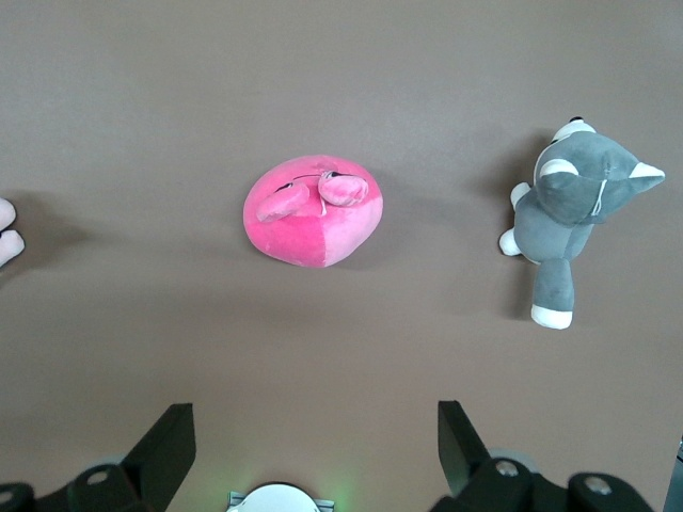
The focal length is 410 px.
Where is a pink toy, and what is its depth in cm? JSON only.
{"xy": [314, 207], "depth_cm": 47.9}
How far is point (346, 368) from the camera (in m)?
0.68
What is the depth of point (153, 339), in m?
0.67
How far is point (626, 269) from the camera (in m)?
0.65
